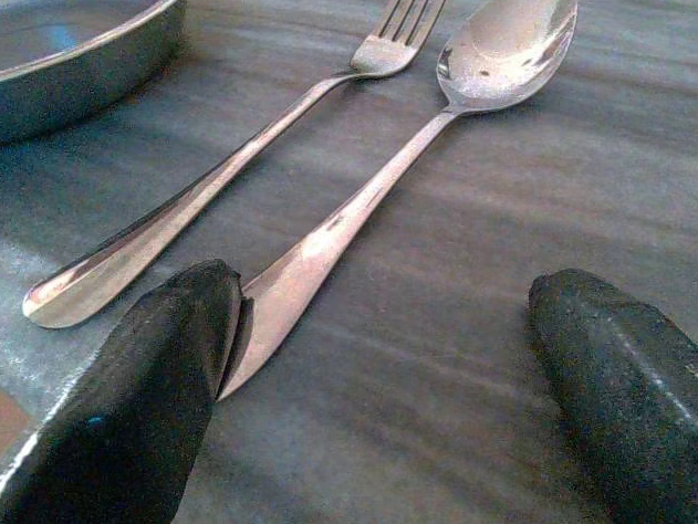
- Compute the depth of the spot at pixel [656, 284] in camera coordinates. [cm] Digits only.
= 10.9
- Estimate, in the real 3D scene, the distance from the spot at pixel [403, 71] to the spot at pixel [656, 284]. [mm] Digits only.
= 116
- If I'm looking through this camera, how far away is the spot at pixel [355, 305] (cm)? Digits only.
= 11.0
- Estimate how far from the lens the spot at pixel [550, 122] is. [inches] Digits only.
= 5.8
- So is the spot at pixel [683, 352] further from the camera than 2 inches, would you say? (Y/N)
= Y.
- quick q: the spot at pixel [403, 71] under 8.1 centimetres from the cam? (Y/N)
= N.
